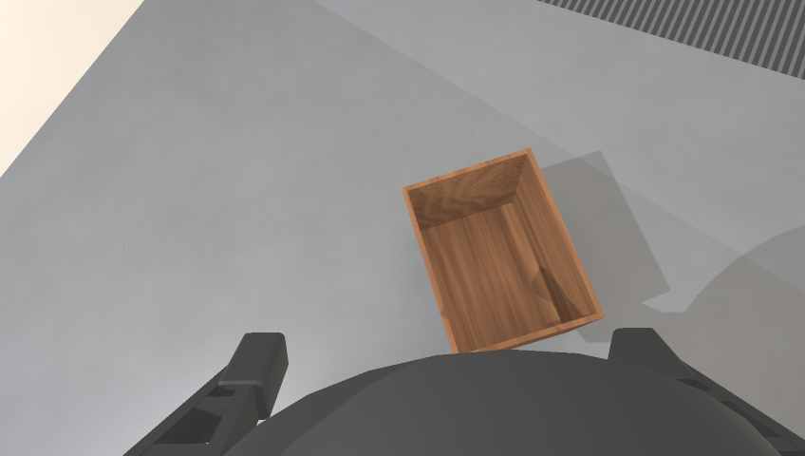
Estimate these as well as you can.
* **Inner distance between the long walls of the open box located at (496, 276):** 5.2cm
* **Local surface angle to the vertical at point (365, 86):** 90 deg
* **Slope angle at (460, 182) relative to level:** 90 deg
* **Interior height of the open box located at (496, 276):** 5.5cm
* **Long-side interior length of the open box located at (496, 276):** 6.9cm
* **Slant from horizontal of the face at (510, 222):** 0 deg
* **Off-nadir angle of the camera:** 20 deg
